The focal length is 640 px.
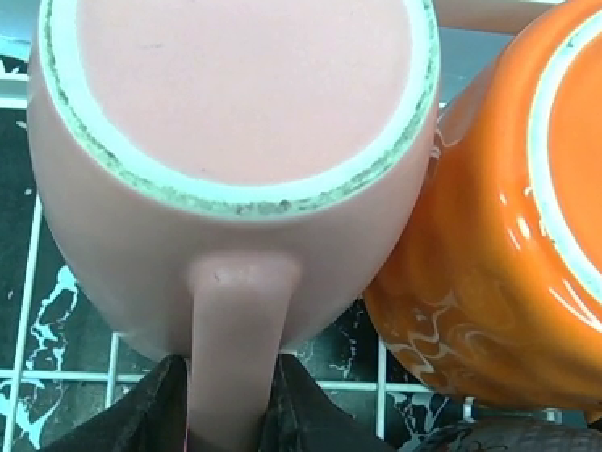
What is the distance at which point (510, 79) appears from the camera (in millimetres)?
122

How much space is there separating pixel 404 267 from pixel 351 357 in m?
0.089

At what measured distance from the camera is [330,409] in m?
0.103

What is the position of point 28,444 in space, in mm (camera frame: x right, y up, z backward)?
(-93, -75, -205)

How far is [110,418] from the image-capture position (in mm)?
95

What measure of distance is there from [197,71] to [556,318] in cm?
7.3

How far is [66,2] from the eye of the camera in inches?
3.46

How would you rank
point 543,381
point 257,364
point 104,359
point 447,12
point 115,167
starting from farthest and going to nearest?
point 104,359 > point 447,12 > point 543,381 > point 257,364 > point 115,167

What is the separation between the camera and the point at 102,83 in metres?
0.086

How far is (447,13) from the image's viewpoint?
0.161 m

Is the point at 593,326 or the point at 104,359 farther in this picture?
the point at 104,359

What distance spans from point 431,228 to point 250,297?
2.12 inches

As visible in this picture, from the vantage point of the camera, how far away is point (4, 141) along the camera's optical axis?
23.4 cm

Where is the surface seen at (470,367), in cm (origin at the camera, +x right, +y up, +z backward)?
(3.9, -3.3, -14.8)

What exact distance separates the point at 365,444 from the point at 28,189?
0.609 ft

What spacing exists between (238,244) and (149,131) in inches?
0.77

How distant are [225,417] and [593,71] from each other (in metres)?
0.093

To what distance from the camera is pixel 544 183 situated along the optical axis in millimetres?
114

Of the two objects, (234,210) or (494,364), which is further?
(494,364)

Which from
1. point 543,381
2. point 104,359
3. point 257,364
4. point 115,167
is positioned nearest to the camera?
point 115,167

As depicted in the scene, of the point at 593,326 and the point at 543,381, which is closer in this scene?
the point at 593,326

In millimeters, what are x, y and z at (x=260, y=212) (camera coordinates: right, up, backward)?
(-5, 2, -86)

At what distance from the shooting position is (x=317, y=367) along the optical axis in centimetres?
22.9
